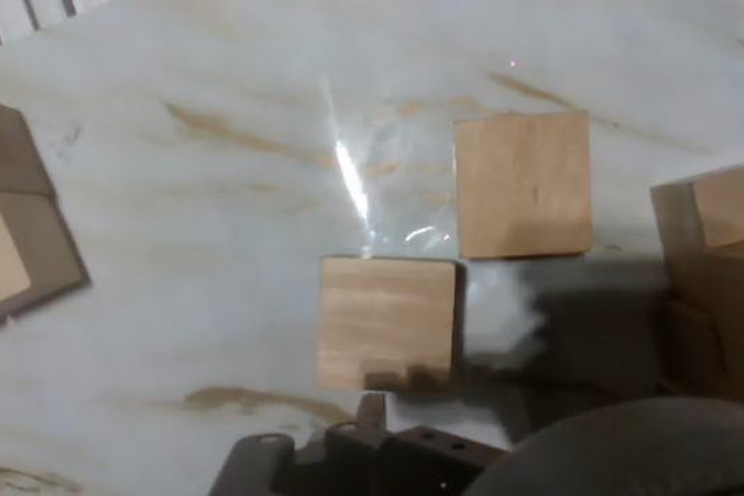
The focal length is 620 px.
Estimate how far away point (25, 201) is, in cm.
31.6
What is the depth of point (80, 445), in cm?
34.4
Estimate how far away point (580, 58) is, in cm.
32.0
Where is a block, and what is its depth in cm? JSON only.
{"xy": [520, 152], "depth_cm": 26.7}
